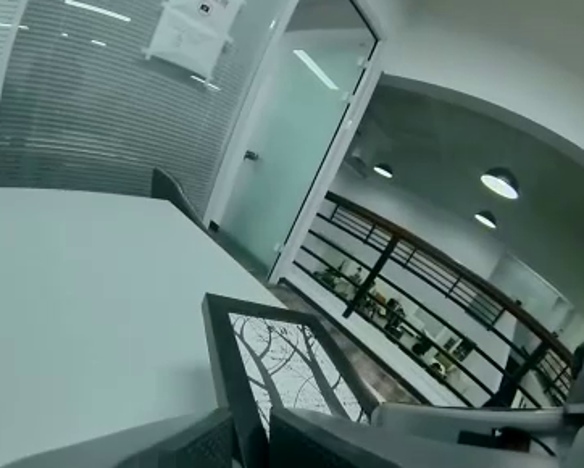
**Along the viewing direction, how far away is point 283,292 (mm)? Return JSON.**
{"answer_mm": 2378}

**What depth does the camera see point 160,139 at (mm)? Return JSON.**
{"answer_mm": 1123}

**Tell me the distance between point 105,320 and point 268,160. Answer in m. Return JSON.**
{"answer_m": 2.492}

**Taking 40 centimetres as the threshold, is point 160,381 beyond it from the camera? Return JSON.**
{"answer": false}

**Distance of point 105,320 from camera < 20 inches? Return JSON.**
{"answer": true}

